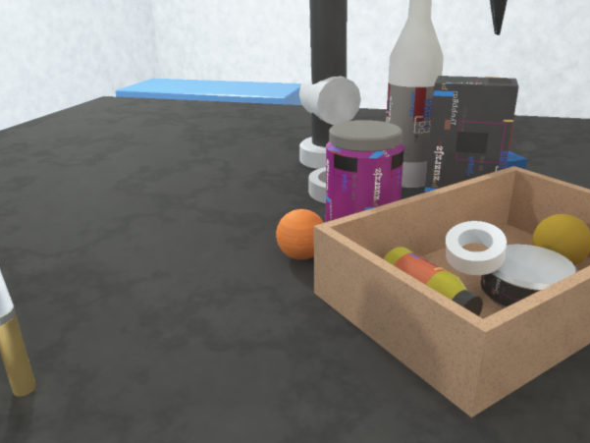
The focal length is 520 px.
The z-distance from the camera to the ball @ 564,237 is 52.9 centimetres.
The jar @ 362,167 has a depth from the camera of 54.9 centimetres.
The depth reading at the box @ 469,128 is 64.6 centimetres.
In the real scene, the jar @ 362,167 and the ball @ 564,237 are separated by 21.6 centimetres, point to point.
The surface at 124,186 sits 81.8 centimetres from the camera.
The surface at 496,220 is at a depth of 64.4 centimetres.
